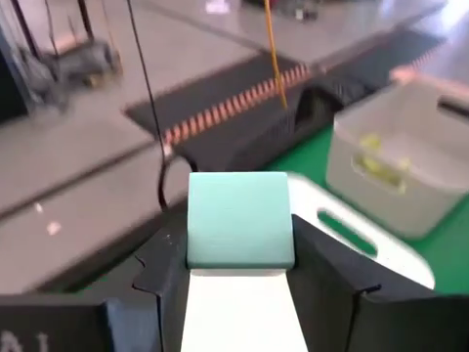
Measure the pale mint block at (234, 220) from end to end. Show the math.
True size ~ 3.1 cm
Opposite edges: (188, 220), (291, 220)
Size in the image = 291 - 188 = 103 px
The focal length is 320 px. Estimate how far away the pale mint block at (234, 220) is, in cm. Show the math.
Distance = focal length * true size / size in the image = 320 * 3.1 / 103 = 9.6 cm
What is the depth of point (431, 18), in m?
3.194
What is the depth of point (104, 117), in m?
2.058
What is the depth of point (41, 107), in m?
2.172
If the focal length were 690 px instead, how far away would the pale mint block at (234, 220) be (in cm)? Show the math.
Distance = focal length * true size / size in the image = 690 * 3.1 / 103 = 20.8 cm
